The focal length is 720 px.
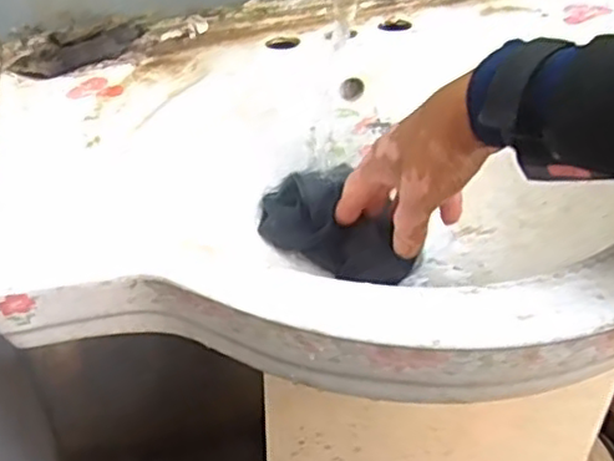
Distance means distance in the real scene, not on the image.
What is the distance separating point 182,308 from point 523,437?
39.1cm

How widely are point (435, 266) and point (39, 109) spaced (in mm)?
363

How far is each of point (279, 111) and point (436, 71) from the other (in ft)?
0.485

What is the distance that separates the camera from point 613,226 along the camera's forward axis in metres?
0.570

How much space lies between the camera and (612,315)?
1.306 feet

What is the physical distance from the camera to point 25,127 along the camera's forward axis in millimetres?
542

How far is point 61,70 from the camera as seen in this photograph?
2.032 feet

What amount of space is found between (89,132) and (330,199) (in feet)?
0.675

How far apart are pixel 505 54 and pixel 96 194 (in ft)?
0.914

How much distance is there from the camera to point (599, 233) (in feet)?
1.882

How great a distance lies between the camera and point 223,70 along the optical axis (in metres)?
0.619

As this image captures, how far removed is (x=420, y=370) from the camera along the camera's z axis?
0.394 metres

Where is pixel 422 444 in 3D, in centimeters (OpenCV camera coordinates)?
(10.6, 20.3, 70.2)

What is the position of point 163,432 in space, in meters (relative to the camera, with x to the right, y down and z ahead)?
(-0.232, 0.326, 1.128)

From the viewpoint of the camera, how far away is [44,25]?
0.648 meters

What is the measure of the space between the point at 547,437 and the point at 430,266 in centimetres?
19.0

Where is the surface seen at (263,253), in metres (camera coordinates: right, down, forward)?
(-0.041, 0.021, 0.636)

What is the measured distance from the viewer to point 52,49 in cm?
63.4
